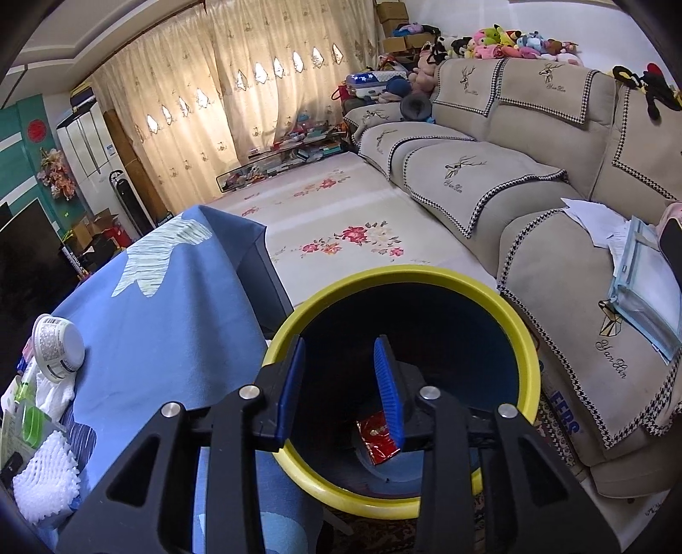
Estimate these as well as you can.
### delta depth the surface at (445, 137) vs the surface at (527, 273)? [cm]
~69.0cm.

### How long would a straight line from the surface at (168, 160) to the surface at (298, 238) be? [cm]
~207.9cm.

### Measure the straight-line distance from the surface at (527, 273) to the surface at (208, 322). [cm]
~70.4cm.

### The surface at (168, 160): less than 500cm from camera? Yes or no?
Yes.

